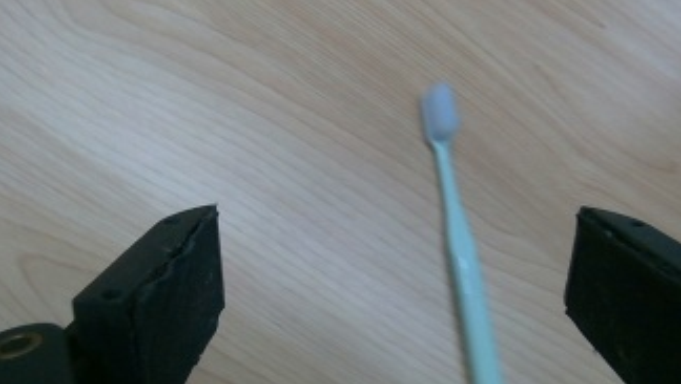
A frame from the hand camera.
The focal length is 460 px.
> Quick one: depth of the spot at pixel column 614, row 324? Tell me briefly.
About 8.2 cm.
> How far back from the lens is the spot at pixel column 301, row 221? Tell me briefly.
About 20.1 cm from the camera.
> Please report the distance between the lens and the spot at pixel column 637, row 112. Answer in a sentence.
It's 25.7 cm away.
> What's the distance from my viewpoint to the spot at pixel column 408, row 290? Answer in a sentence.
It's about 19.9 cm away.
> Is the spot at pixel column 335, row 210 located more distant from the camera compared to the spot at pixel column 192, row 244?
Yes.
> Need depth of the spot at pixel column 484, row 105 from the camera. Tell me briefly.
Approximately 23.8 cm.
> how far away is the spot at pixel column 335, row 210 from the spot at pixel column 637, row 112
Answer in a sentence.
They're about 18.9 cm apart.
